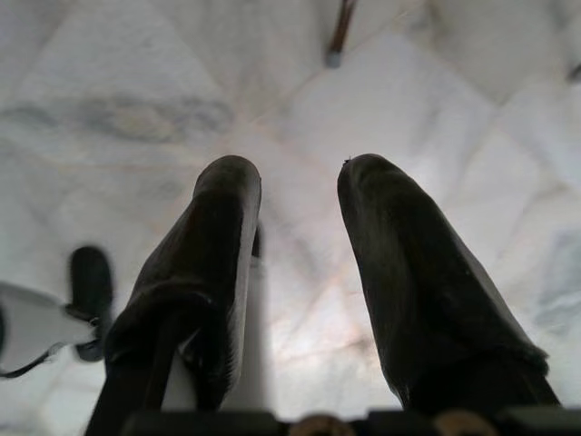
the surface at (99, 98) depth - 59.5 cm
distance camera to the surface at (24, 74) - 58.7 cm
the surface at (503, 108) → the surface at (24, 74) length - 81.8 cm
the surface at (61, 181) distance from viewpoint - 59.7 cm
depth order the surface at (48, 334) vs the surface at (503, 108) - farther - The surface at (503, 108)
distance from camera to the surface at (259, 118) - 61.2 cm
Euclidean the surface at (259, 118)–the surface at (99, 98) - 26.3 cm
the surface at (553, 337) depth from viewpoint - 67.6 cm
